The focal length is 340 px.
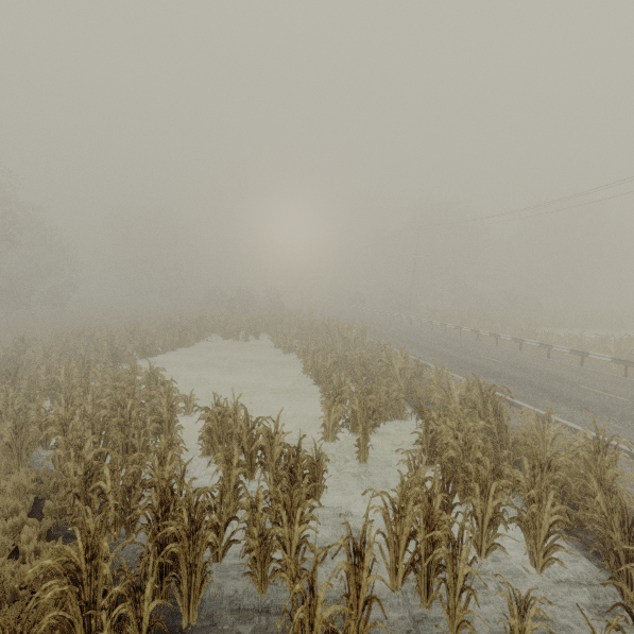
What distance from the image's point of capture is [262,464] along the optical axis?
856 centimetres

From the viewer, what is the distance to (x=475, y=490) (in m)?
5.99

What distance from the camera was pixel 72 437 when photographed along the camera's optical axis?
25.1ft

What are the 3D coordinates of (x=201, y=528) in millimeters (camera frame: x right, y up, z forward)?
(-1616, -2952, 4841)

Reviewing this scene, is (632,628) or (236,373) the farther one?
(236,373)

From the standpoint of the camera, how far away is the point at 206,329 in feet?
93.7

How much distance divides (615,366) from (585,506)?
48.4 ft

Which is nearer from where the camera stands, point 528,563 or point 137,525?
point 528,563

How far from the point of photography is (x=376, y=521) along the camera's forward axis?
6.99 m

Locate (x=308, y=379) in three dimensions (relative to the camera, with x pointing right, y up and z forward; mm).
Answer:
(-418, -3164, 17320)

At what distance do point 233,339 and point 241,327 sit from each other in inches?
58.4

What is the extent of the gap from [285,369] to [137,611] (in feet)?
54.7

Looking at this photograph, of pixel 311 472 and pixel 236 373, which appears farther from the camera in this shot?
pixel 236 373

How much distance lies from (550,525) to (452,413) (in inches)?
108

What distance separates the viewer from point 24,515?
6.59m

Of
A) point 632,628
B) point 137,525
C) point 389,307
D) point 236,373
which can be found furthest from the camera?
point 389,307

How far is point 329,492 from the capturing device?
8028 millimetres

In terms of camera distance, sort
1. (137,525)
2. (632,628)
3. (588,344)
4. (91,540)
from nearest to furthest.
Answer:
(91,540)
(632,628)
(137,525)
(588,344)

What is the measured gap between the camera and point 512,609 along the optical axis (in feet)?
13.7

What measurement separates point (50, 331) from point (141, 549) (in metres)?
28.2

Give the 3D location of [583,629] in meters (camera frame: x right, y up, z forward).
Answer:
(3.71, -4.34, 4.81)
